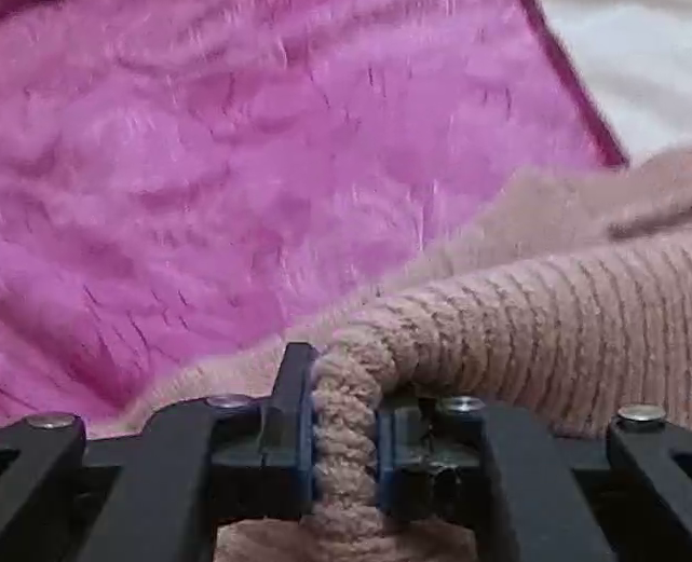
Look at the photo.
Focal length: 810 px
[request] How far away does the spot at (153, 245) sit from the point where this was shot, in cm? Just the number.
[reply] 30.3
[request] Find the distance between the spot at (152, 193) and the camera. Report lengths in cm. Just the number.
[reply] 32.6
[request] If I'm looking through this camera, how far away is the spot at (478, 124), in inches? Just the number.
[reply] 12.2
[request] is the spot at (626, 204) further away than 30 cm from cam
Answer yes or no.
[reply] No.
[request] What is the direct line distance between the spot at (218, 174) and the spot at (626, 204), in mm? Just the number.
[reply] 164
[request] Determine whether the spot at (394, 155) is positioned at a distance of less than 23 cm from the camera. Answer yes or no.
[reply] No.
